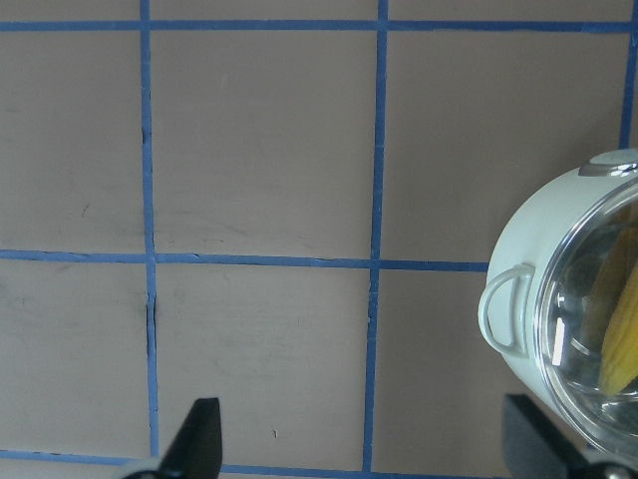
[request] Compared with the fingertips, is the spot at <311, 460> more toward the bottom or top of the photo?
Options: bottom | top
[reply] bottom
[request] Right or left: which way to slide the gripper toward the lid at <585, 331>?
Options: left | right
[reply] right
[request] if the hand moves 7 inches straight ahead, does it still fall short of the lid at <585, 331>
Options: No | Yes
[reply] Yes
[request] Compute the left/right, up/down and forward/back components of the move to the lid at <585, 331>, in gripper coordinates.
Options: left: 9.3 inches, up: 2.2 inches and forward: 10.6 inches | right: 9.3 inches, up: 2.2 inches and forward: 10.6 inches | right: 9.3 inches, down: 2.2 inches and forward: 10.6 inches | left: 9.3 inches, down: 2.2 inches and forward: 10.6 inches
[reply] right: 9.3 inches, down: 2.2 inches and forward: 10.6 inches
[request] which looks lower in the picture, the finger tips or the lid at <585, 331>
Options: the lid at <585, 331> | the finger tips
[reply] the finger tips
